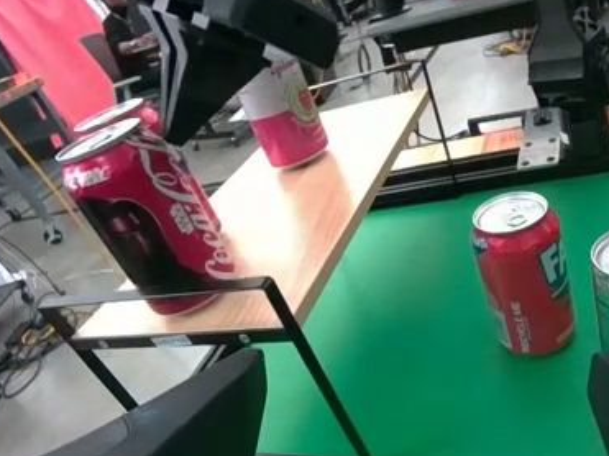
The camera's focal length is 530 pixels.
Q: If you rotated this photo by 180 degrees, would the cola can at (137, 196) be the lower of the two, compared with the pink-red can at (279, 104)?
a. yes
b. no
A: b
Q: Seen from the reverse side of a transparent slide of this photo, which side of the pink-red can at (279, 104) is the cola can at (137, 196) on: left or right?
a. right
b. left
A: a
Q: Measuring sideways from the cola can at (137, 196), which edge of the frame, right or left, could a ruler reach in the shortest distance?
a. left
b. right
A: a
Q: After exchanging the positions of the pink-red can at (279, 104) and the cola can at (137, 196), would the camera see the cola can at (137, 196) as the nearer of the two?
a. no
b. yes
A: a
